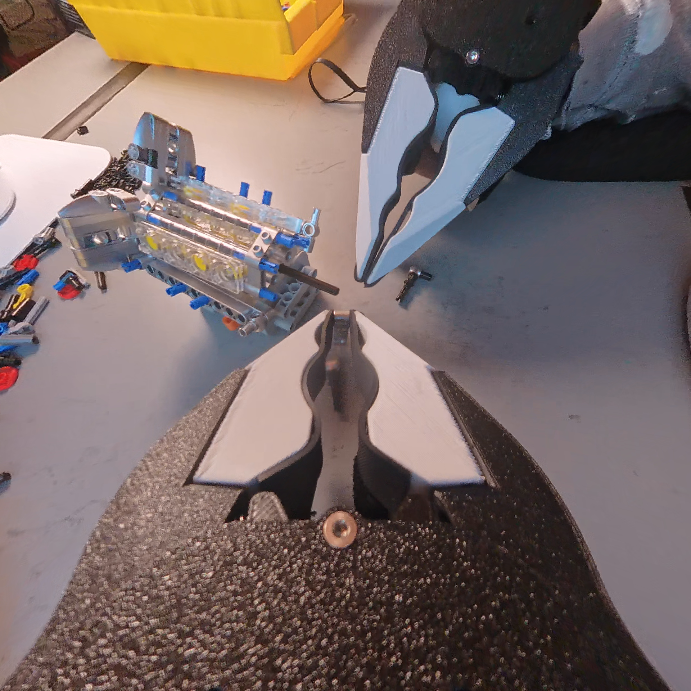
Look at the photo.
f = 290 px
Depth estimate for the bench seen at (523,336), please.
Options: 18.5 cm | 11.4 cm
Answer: 18.5 cm
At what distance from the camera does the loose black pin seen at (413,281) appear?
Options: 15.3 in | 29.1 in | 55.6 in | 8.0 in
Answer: 8.0 in
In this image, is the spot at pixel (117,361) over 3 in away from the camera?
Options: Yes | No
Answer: Yes
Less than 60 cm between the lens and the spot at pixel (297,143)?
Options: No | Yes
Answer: Yes
